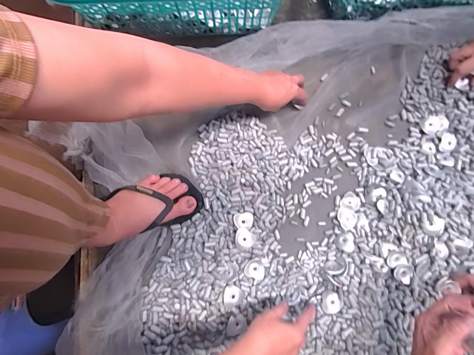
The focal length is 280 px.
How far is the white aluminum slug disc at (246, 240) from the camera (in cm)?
48.3
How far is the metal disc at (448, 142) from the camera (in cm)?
54.8
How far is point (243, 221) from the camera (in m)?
0.493
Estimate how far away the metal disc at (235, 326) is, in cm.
47.2
